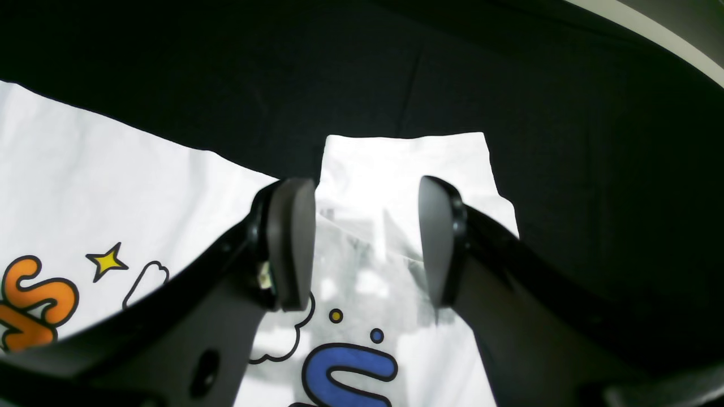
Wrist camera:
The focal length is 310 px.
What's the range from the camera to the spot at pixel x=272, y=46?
It's roughly 33.1 centimeters from the lens.
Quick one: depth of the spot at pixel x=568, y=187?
32.6 centimeters from the camera.
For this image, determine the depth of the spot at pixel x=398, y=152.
Somewhere near 30.5 centimeters.
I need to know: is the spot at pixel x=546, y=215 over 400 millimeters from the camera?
no
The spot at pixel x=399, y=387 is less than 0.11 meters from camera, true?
no
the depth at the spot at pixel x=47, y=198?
I'd say 24.3 centimeters.
